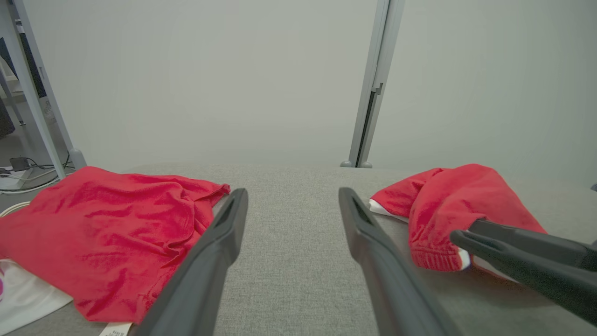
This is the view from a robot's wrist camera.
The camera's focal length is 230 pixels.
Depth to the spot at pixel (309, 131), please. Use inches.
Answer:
Roughly 29.9 in from the viewpoint.
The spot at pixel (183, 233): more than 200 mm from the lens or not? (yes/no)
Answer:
Yes
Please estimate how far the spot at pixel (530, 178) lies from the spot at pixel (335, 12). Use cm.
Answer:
Looks like 64.8 cm.
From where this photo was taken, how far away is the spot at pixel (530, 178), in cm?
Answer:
53.4 cm or so.
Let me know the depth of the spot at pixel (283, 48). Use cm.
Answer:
Somewhere near 64.1 cm.
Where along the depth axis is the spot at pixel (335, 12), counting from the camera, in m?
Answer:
About 0.604 m from the camera.
